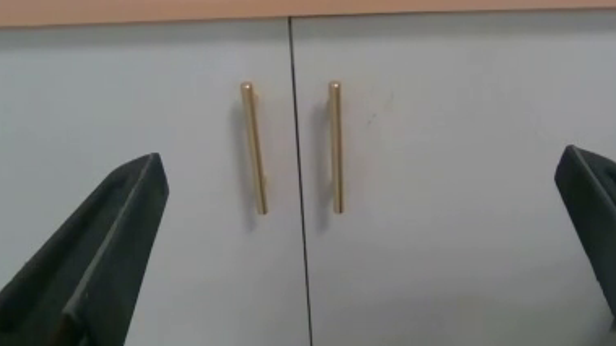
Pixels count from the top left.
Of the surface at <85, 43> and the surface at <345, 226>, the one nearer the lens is the surface at <85, 43>.
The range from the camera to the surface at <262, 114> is 0.49 m.
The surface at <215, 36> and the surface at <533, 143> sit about 0.31 m from each other.
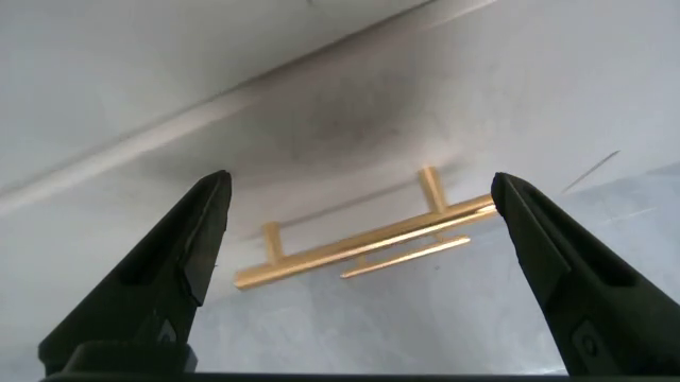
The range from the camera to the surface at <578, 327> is 0.08 m.
